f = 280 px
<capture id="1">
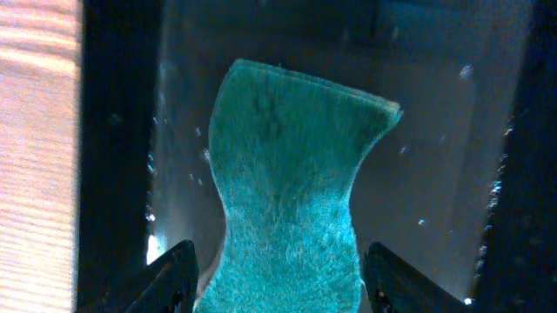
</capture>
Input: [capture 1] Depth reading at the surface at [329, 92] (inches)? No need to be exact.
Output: 4 in
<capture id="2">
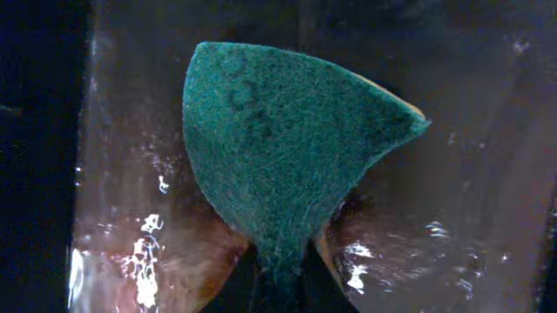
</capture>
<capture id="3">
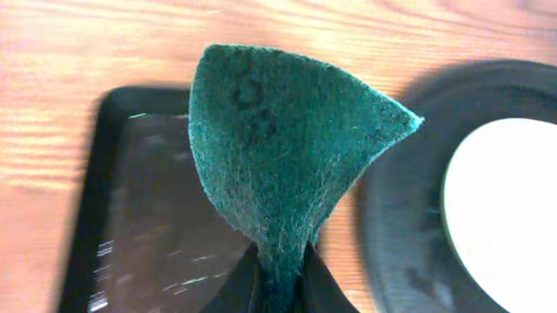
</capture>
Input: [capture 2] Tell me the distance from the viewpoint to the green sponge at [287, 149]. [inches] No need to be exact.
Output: 3 in
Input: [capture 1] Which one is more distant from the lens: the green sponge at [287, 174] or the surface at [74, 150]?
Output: the surface at [74, 150]
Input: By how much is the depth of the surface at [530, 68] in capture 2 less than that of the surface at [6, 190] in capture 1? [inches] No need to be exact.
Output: 2 in
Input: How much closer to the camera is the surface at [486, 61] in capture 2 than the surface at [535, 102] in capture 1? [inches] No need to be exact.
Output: 1 in
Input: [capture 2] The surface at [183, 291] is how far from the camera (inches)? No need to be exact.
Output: 4 in
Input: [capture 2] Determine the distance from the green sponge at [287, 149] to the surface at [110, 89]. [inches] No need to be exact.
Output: 3 in
